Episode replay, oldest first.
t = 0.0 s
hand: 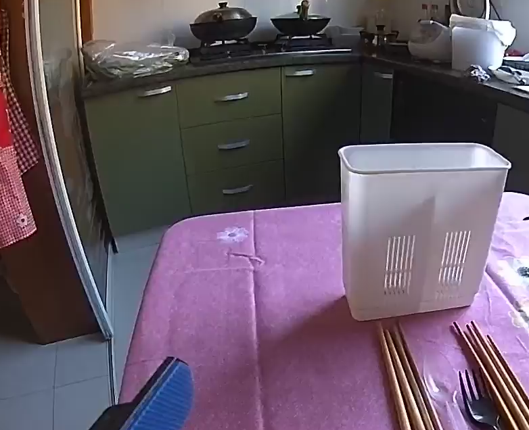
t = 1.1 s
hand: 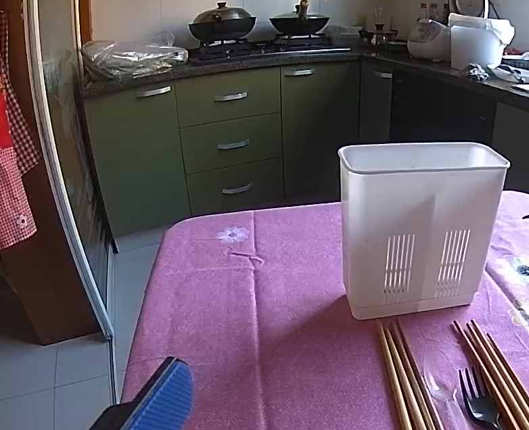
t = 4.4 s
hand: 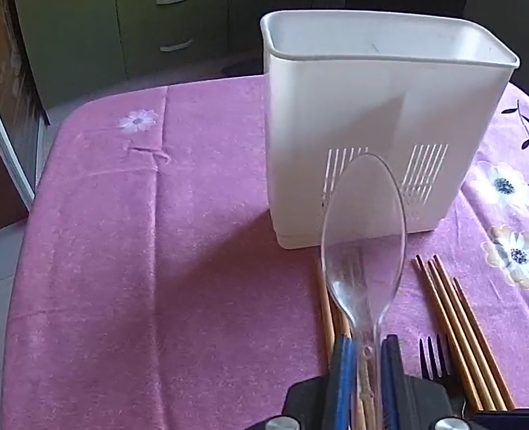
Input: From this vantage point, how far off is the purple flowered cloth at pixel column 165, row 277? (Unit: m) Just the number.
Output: 0.30
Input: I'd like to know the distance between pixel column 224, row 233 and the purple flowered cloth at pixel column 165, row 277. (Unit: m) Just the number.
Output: 0.06
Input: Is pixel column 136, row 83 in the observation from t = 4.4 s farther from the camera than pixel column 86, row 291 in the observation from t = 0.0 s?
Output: Yes
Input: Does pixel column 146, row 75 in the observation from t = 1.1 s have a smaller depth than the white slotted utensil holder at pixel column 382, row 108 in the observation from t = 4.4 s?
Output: No
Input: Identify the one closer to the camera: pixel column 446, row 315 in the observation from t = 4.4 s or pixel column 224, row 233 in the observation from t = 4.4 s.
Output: pixel column 446, row 315 in the observation from t = 4.4 s
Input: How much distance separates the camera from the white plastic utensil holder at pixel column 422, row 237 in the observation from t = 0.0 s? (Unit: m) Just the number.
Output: 0.34
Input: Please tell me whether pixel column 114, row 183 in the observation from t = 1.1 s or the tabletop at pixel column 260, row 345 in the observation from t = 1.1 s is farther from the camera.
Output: pixel column 114, row 183 in the observation from t = 1.1 s
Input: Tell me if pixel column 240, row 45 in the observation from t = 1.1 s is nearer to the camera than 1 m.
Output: No
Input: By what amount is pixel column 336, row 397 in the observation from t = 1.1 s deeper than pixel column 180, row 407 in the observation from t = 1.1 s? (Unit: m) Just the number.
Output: 0.20
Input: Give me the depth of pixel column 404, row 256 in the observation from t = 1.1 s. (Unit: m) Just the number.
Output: 0.35
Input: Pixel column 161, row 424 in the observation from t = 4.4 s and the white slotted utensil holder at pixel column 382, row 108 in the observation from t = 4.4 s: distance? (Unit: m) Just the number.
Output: 0.22
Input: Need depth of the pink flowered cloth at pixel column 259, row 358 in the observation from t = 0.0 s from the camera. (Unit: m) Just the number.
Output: 0.36
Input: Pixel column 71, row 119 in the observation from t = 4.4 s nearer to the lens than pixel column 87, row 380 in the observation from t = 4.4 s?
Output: No
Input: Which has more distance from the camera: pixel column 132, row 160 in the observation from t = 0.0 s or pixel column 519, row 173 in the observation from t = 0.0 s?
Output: pixel column 132, row 160 in the observation from t = 0.0 s
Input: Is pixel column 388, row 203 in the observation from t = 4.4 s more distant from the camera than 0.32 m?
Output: No
